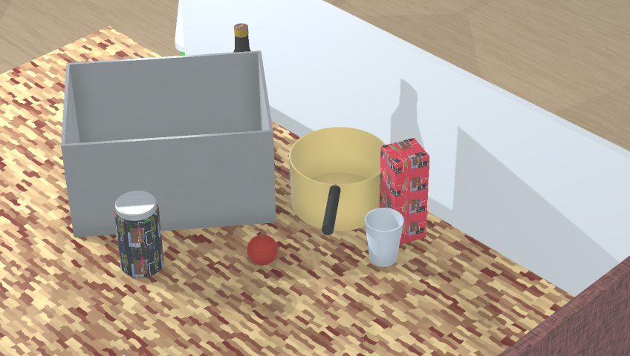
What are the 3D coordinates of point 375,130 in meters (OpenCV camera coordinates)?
(0.139, -0.109, 3.212)

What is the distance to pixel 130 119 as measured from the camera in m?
2.950

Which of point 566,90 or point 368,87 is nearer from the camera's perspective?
point 368,87

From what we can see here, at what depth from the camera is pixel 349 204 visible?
272.1 centimetres

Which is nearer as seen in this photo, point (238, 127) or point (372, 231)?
point (372, 231)

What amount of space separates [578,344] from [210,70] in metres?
1.214

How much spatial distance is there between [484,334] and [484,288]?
12.9 centimetres

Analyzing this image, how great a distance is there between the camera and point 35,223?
2.788 metres

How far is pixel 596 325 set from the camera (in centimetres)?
195.4

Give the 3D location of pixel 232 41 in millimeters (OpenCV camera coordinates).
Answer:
(-207, -342, 3482)

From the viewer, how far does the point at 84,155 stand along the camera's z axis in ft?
8.656

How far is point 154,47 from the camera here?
16.294 feet

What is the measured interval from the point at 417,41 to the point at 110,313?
103.61 inches

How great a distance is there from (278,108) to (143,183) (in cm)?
82.6

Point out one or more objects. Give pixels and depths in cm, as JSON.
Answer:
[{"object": "cup", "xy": [383, 235], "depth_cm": 261.1}, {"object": "box", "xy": [406, 185], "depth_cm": 264.2}]

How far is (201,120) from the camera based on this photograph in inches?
117.01

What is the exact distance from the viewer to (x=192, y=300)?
2.596 metres

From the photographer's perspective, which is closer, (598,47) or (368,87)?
(368,87)
